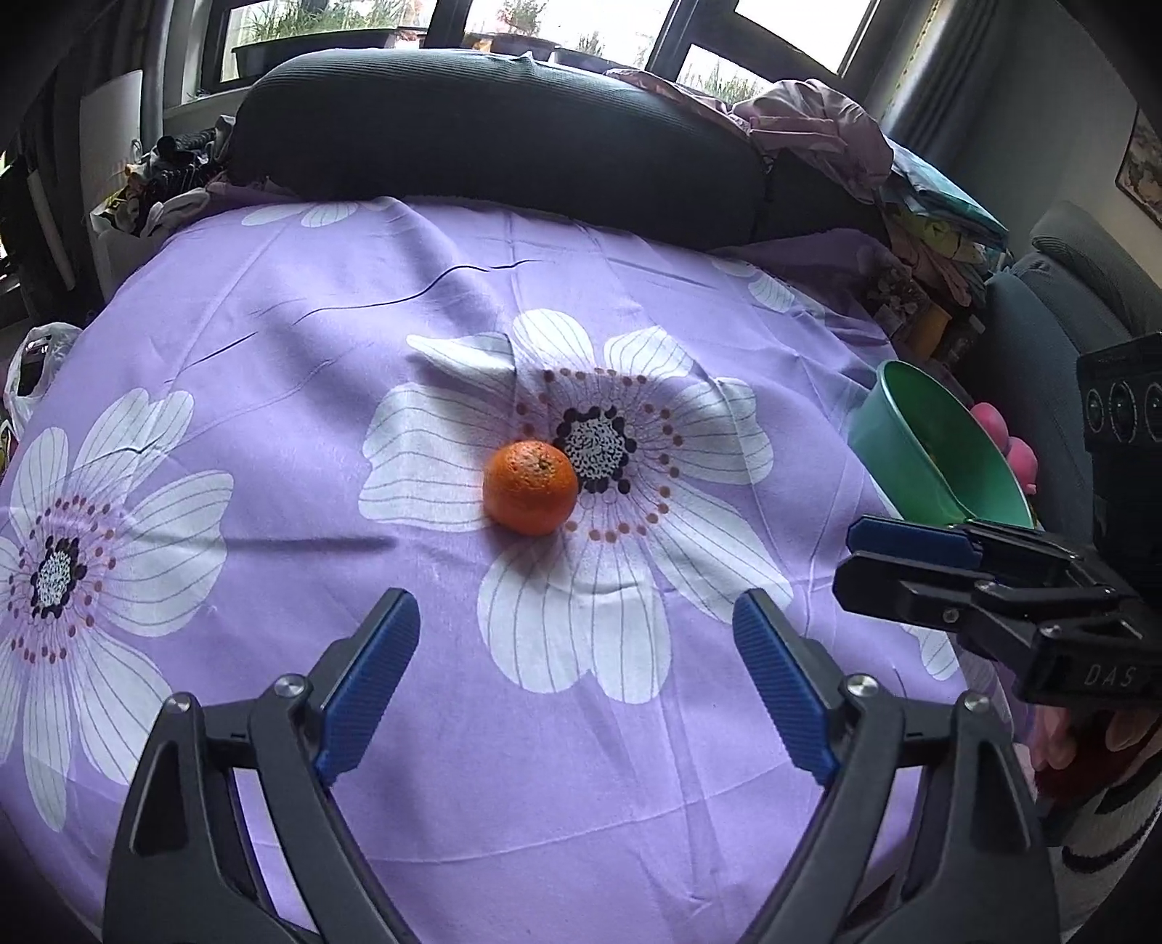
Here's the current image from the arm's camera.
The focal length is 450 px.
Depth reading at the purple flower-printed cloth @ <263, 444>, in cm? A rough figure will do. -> 18 centimetres
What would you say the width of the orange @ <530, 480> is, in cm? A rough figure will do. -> 4 centimetres
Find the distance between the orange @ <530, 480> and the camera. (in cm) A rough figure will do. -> 18 centimetres
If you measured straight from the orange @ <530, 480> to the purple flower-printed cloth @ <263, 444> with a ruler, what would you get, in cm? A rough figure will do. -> 14 centimetres
